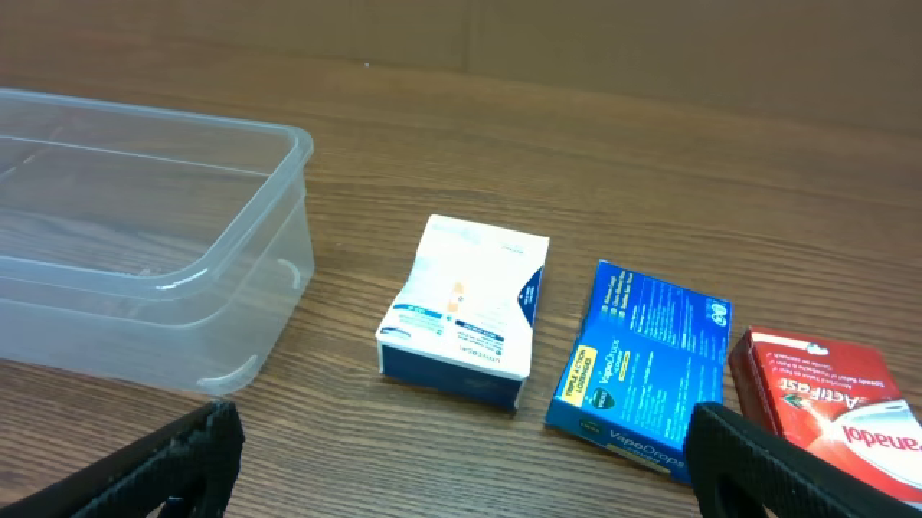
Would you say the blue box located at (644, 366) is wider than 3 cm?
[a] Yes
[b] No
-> [a] Yes
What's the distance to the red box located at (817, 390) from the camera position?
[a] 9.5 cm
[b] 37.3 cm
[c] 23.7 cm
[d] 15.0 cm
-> [c] 23.7 cm
